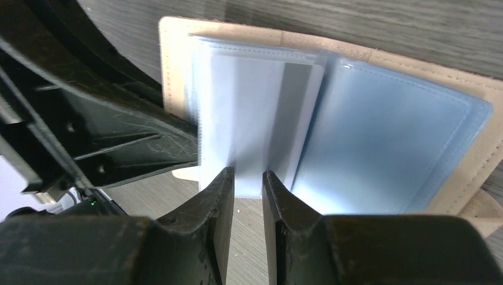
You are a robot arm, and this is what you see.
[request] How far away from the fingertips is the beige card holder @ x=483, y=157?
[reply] Roughly 10.6 centimetres.
